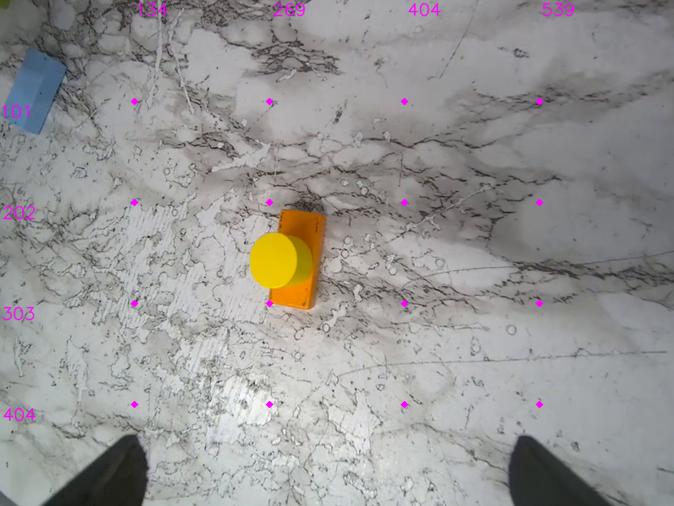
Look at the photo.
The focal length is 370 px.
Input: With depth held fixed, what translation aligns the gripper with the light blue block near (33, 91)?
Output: left 239 mm / up 56 mm
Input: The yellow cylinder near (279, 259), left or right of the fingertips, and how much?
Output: left 26 mm
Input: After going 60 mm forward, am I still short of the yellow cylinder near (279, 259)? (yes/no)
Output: yes
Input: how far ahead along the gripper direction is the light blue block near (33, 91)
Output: about 267 mm
